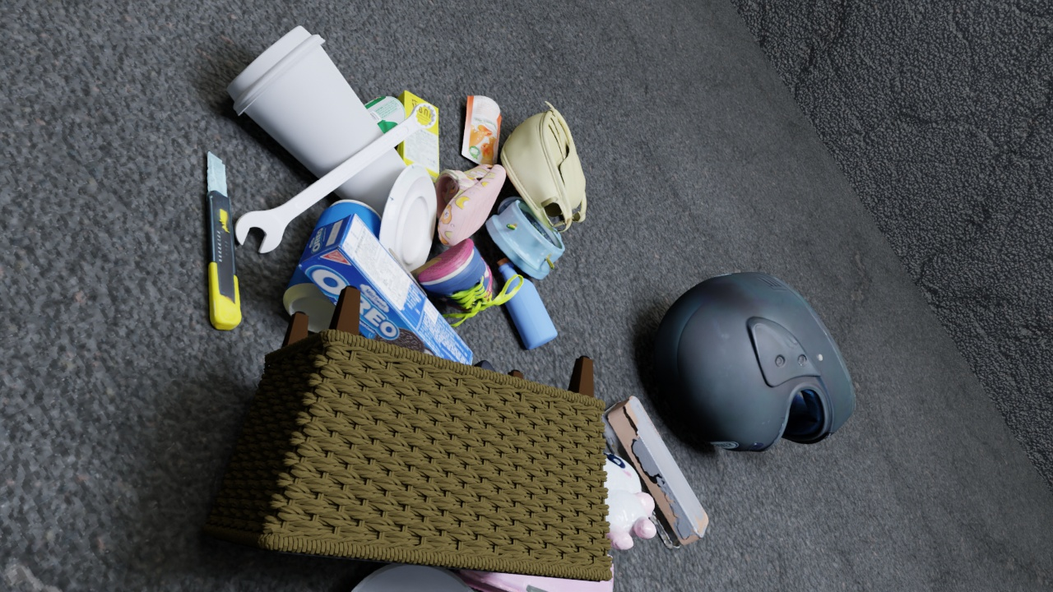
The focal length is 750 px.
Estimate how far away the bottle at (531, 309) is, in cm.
105.2
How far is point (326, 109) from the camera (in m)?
0.83
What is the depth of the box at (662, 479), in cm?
108.3
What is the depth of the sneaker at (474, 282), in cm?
89.2
